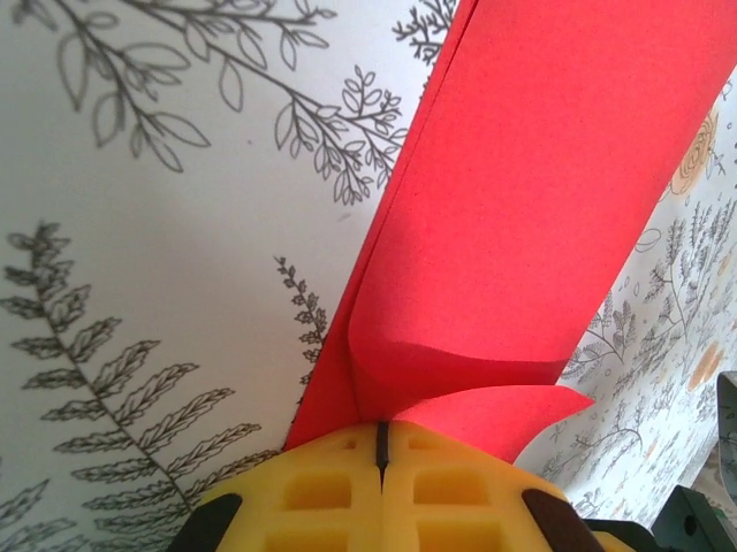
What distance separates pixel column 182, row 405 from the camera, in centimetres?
6.3 cm
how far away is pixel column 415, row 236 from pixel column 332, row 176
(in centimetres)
2.2 cm
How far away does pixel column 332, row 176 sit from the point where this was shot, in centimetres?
6.5 cm
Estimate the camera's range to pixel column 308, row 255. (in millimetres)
67 mm
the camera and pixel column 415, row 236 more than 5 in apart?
No
